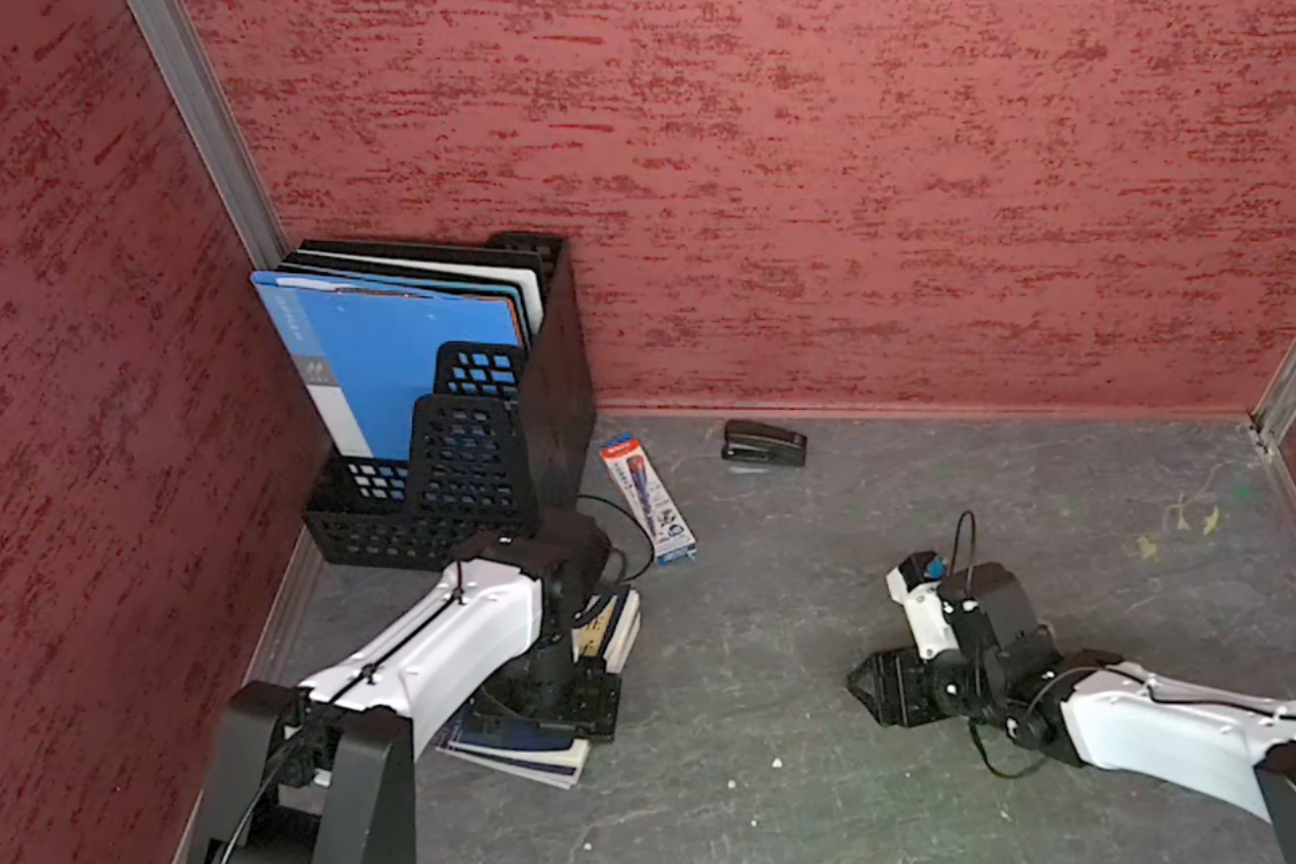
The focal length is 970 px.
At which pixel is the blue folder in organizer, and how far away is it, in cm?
(367, 354), 94.0 cm
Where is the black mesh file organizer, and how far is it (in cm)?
(508, 429), 87.5 cm
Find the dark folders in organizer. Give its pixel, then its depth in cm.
(388, 263), 93.4 cm
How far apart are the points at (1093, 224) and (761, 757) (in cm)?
66.2
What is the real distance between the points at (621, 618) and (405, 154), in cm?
52.2
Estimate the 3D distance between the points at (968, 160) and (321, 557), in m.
0.816
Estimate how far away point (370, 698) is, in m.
0.503
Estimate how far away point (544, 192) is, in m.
1.019
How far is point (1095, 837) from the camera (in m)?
0.900
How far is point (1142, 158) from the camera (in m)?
0.984
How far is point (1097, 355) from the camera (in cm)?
118.9
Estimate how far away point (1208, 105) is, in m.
0.942
